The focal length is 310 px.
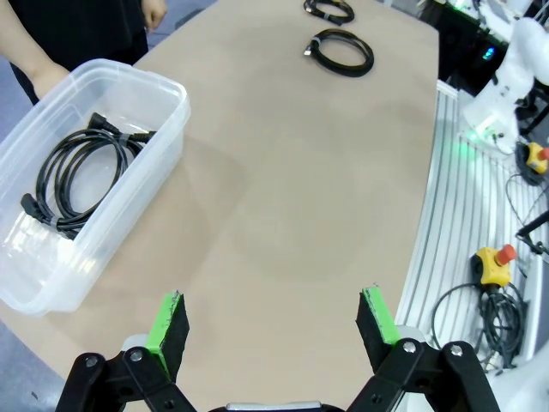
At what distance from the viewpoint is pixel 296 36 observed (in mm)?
631

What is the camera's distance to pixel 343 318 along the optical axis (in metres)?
0.379

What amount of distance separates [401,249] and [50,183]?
1.779 ft

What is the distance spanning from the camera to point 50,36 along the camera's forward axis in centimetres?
45.4

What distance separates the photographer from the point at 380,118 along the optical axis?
0.546 meters

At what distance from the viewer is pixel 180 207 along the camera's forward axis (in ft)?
1.363

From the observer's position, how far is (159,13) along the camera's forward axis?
2.331 ft

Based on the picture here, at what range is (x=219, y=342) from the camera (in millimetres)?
346

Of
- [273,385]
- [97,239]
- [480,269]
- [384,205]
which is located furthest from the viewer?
[480,269]

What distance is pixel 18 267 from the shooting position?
32.6 cm

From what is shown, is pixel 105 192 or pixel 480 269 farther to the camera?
pixel 480 269

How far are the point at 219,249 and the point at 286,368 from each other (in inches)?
6.84

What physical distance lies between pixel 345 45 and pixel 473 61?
232.4 centimetres

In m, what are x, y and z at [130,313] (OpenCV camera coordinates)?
(-0.178, 0.127, 0.344)

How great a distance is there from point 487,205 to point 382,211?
0.465 meters

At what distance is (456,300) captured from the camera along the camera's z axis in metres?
0.561

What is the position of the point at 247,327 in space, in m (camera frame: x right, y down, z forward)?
(-0.032, 0.141, 0.358)

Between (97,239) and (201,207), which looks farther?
(201,207)

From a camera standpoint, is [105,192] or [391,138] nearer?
[105,192]

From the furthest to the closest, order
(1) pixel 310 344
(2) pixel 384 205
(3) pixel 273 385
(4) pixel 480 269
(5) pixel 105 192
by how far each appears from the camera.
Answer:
(4) pixel 480 269
(2) pixel 384 205
(5) pixel 105 192
(1) pixel 310 344
(3) pixel 273 385

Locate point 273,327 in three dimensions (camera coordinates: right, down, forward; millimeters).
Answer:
(-1, 142, 363)

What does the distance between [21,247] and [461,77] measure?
2.789m

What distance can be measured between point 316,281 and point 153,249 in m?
0.219
